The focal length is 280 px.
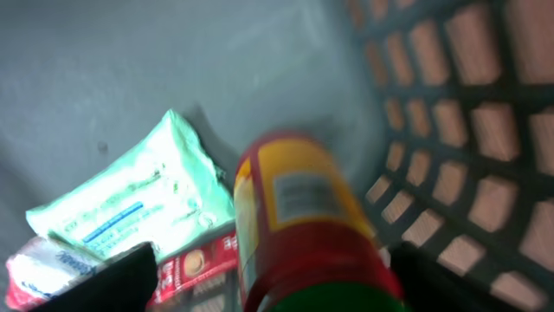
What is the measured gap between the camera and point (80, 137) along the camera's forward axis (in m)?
0.19

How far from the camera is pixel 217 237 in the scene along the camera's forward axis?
20.5cm

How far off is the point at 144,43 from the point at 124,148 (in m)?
0.07

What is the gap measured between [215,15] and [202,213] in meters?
0.13

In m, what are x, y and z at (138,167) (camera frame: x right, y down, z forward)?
(-0.086, 0.007, 0.172)

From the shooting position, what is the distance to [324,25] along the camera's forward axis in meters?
0.17

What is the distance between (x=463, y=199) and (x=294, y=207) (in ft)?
0.27

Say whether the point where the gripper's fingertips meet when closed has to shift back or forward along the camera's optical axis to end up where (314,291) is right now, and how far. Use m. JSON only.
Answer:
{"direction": "back", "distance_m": 0.031}

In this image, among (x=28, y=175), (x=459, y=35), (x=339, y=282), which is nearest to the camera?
(x=339, y=282)

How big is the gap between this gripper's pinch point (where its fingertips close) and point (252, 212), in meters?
0.02

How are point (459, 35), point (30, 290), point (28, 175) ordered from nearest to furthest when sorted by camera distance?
point (459, 35)
point (30, 290)
point (28, 175)

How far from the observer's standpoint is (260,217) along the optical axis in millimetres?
98

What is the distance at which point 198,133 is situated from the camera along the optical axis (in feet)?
0.63

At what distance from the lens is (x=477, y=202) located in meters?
0.12

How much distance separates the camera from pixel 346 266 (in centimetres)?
7.1

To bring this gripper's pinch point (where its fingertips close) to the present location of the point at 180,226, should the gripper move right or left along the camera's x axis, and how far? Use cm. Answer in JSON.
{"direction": "left", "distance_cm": 6.4}

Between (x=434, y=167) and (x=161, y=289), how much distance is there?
0.20 meters

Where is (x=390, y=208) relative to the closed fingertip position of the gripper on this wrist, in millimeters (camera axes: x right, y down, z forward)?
(67, -3, 69)

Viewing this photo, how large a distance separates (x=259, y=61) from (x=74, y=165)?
5.81 inches

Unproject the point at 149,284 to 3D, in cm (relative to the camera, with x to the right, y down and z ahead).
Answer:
(-4.2, 4.1, 9.0)

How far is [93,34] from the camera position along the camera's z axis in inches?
6.82

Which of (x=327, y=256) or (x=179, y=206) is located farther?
(x=179, y=206)

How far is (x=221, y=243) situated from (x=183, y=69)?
0.12m

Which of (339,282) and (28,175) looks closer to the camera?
(339,282)

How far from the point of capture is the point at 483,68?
9.7 centimetres

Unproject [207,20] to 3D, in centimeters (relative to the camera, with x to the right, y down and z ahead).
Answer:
(-4.4, -8.5, 17.4)

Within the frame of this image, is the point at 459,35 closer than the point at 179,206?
Yes
